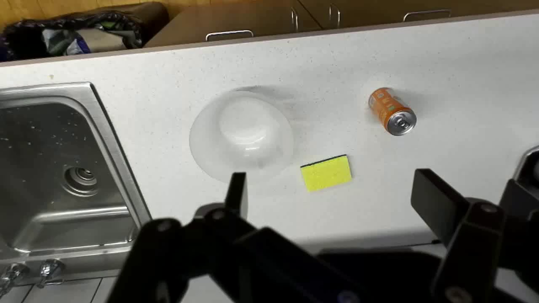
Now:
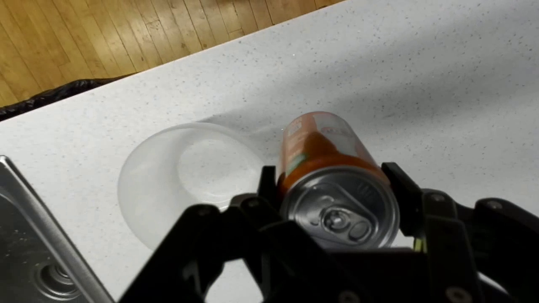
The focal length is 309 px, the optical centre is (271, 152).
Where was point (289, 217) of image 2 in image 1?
moved
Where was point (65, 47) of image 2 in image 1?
out of view
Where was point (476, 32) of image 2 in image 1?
[433, 69]
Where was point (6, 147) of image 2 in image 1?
[94, 76]
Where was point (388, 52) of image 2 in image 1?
[378, 69]
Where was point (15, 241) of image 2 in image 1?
[50, 143]
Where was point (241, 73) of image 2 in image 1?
[283, 62]
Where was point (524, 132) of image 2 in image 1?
[442, 135]
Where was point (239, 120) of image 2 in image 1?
[272, 92]
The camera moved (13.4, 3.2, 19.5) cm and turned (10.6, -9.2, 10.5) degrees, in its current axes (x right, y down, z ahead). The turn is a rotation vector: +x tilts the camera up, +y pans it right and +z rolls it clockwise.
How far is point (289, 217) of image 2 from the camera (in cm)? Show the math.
Match in image 1: it moved, so can't triangulate
Depth ~ 13.6 cm
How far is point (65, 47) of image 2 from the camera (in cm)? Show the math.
Match in image 1: out of view, so can't triangulate
Depth ~ 124.6 cm
